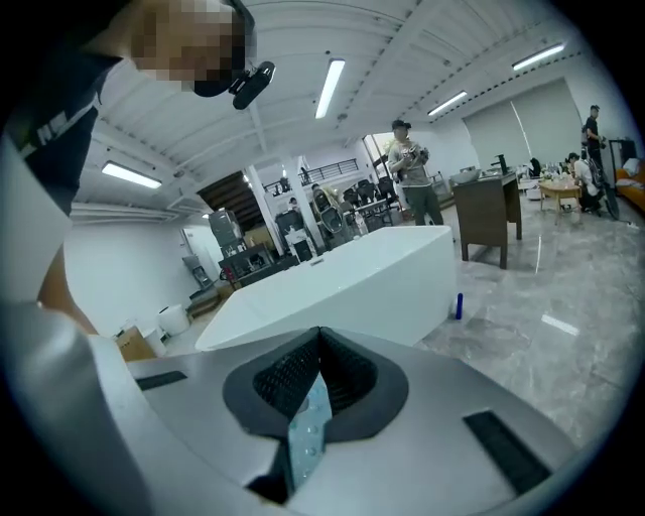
Any person in view? Return a boolean.
True
Point to a small blue bottle. Don't guess: give missing if it isn't shown.
x=459, y=305
